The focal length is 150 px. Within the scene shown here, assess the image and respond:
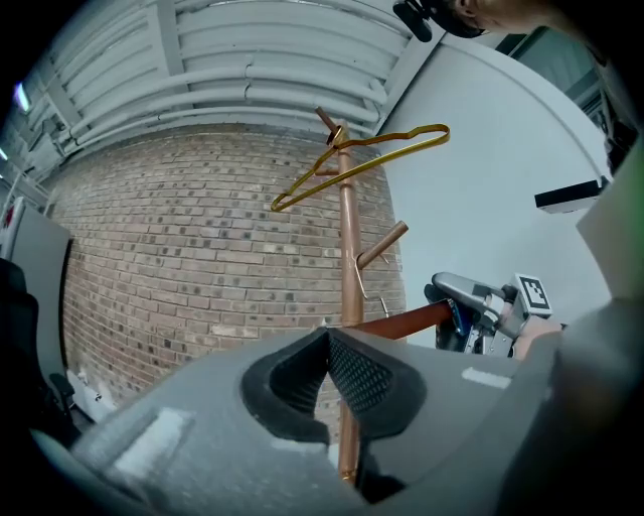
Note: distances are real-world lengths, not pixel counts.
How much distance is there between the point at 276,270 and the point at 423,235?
78.7 cm

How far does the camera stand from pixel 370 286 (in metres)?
0.796

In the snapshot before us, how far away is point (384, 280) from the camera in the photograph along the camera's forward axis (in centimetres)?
82.7

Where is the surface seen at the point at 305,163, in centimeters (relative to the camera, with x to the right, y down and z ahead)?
(-11.7, -60.2, 89.1)

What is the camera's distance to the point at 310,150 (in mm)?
935

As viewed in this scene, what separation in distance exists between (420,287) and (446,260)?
21.1 cm

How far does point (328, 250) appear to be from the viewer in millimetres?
783

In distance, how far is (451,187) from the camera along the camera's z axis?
0.559 metres

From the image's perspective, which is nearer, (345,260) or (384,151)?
(345,260)

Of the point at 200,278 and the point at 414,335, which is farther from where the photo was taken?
the point at 414,335

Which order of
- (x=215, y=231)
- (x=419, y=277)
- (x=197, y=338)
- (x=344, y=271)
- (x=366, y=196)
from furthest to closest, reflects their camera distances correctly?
(x=366, y=196)
(x=419, y=277)
(x=215, y=231)
(x=197, y=338)
(x=344, y=271)

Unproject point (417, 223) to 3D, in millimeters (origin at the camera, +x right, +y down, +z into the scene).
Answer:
(539, -192, 783)

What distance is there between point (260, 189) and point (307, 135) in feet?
2.080

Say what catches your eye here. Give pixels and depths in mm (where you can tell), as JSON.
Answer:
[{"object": "coat rack", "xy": [347, 252], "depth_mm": 222}, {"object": "brown hanger", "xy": [408, 323]}, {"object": "gold hanger", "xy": [372, 159]}]

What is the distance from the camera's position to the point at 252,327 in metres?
0.603

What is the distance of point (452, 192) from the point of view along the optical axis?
0.557 meters

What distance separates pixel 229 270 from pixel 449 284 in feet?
2.490

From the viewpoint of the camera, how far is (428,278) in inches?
27.02
